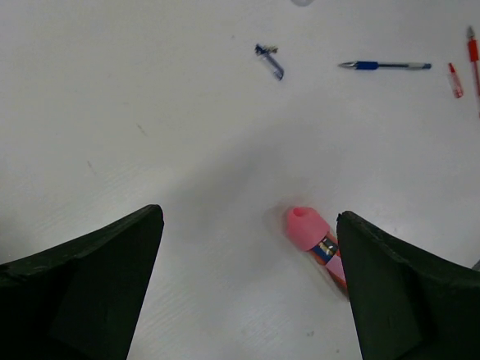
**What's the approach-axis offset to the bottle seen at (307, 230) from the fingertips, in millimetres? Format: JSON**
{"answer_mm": 92}

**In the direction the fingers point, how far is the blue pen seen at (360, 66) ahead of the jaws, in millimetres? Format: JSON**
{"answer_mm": 293}

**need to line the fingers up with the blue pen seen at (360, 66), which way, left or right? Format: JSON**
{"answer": "right"}

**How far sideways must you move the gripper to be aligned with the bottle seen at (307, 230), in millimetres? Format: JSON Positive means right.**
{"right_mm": 54}

